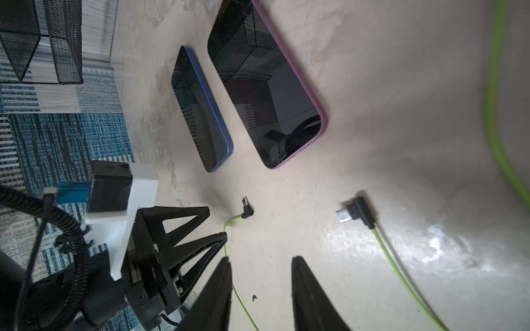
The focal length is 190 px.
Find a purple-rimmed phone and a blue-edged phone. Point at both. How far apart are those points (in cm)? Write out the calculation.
Purple-rimmed phone: pixel (278, 107), depth ≈ 15.7 cm
Blue-edged phone: pixel (207, 127), depth ≈ 24.3 cm
Gap in the image plane ≈ 8.6 cm
Depth gap = 24.3 − 15.7 = 8.6 cm
Straight-line distance = √(gap in the image plane² + depth gap²) = √(8.6² + 8.6²) = 12.2 cm
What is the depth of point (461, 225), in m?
0.097
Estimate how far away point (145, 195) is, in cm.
16.3
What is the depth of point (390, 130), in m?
0.111
